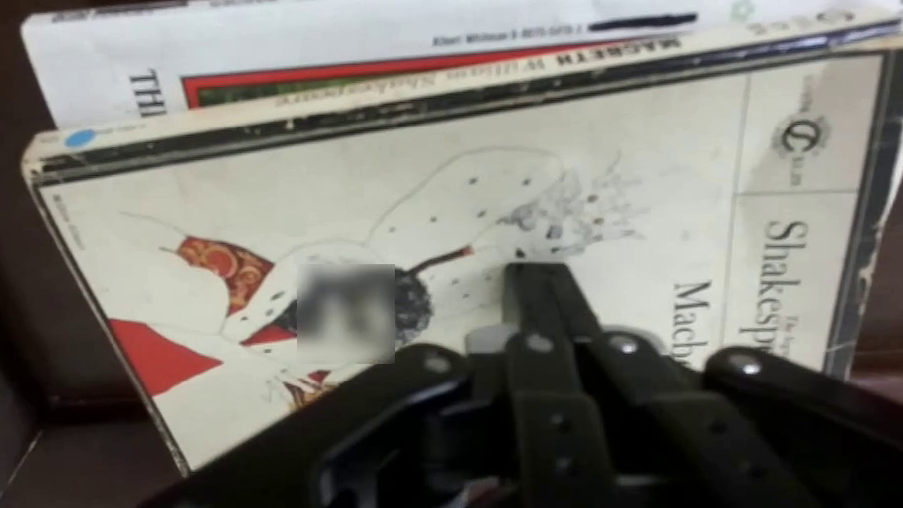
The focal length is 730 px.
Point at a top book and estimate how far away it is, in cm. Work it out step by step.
Location: (655, 123)
Edges: (89, 301), (899, 182)
Size in the image = √((899 - 89)² + (301 - 182)²) = 819 px
Real size ≈ 17.7 cm
Distance = focal length · real size / size in the image = 730 · 17.7 / 819 = 15.8 cm
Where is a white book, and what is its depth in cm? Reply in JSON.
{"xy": [355, 23], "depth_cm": 15.0}
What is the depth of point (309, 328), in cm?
17.5
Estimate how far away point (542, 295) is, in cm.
14.8
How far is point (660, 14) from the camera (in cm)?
15.0
